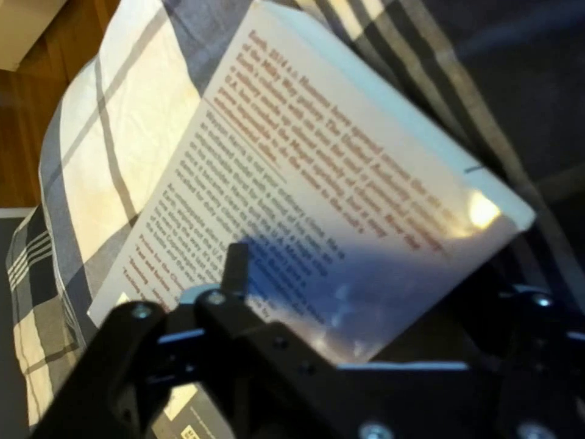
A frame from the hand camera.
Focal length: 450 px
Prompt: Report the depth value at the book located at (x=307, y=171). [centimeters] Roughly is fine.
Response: I'd say 14 centimeters.

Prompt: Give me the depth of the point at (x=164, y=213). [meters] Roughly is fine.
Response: Maybe 0.17 meters.

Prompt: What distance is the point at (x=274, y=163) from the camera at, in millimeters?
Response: Approximately 140 millimeters.

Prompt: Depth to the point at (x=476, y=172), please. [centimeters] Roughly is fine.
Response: I'd say 12 centimeters.

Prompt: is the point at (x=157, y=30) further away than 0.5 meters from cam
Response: nope

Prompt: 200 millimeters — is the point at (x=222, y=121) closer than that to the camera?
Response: yep

